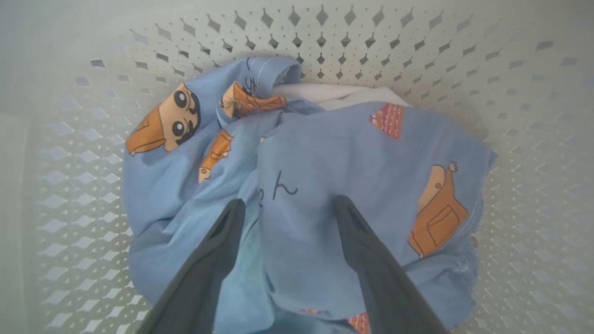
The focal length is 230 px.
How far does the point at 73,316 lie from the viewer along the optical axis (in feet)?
0.405

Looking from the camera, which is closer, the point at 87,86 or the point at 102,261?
the point at 87,86

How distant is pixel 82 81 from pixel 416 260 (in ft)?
0.596

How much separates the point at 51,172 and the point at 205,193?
0.081 m

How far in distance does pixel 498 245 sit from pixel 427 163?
0.128m

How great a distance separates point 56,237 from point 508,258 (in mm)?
304

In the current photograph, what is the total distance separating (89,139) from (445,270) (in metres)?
0.199

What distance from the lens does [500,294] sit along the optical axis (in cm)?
17.3

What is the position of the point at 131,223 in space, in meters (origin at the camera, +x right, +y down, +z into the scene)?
(-0.106, 0.039, 0.147)

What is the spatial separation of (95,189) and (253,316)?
0.393ft

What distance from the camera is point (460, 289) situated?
0.365 feet

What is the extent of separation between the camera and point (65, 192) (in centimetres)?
12.2

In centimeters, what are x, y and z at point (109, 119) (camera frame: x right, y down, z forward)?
(-10.4, -2.5, 12.6)

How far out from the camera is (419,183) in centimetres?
11.4

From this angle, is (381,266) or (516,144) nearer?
(381,266)

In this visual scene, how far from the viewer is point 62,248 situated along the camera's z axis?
122 millimetres

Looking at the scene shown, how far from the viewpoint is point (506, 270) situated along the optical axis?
0.174 meters

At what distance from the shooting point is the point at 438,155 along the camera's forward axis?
0.381ft

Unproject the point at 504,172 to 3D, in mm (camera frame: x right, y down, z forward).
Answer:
(165, 7, 176)

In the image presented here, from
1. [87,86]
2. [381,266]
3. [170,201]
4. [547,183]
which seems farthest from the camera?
[547,183]

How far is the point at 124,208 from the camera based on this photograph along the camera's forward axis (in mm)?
150

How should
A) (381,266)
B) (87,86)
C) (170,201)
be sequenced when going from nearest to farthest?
(381,266) → (87,86) → (170,201)

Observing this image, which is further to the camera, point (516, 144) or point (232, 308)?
point (516, 144)
